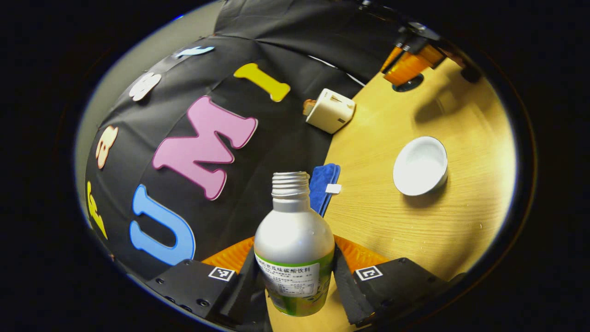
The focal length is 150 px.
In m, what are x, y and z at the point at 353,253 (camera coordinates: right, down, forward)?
(0.043, 0.071, 0.085)

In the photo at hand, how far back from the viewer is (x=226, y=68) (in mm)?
473

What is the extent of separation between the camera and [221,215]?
0.42 meters

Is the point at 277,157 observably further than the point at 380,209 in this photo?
Yes

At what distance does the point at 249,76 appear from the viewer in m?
0.54

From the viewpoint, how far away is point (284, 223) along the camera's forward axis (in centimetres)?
8.6

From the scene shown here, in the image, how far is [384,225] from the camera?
0.637 feet

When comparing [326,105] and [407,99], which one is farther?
[326,105]

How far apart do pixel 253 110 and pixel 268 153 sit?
0.21 m

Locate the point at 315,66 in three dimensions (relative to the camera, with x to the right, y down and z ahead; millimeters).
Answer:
(118, -655, 638)

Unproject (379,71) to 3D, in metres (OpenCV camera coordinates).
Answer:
(0.436, -0.567, 0.501)

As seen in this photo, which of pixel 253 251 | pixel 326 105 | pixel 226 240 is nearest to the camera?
pixel 253 251

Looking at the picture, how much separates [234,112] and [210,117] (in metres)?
0.10

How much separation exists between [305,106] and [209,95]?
16.88 inches

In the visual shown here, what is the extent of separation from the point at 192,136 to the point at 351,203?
1.794ft

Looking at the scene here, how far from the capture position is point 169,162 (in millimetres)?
365

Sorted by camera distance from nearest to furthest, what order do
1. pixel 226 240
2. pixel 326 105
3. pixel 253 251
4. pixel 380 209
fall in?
1. pixel 253 251
2. pixel 380 209
3. pixel 226 240
4. pixel 326 105

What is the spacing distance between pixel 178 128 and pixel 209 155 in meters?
0.18

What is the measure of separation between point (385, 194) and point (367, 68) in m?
0.69

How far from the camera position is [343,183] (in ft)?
1.36

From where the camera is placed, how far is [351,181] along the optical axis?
1.237 feet

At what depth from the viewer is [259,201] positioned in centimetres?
49.2

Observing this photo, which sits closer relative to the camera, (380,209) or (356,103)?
(380,209)
